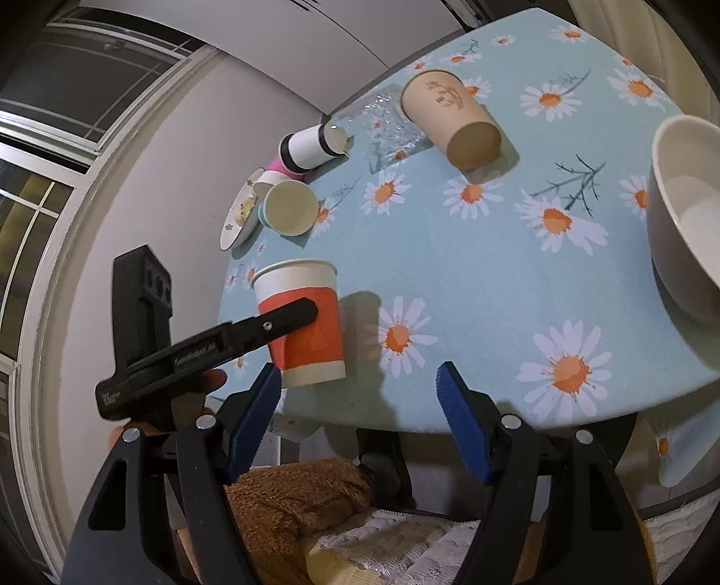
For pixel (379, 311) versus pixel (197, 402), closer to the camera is pixel (197, 402).
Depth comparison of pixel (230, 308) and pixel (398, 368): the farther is pixel (230, 308).
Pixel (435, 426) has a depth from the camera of 17.2 cm.
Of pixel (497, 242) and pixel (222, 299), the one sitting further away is pixel (222, 299).
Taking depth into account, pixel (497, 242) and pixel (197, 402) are 24.2 cm apart.
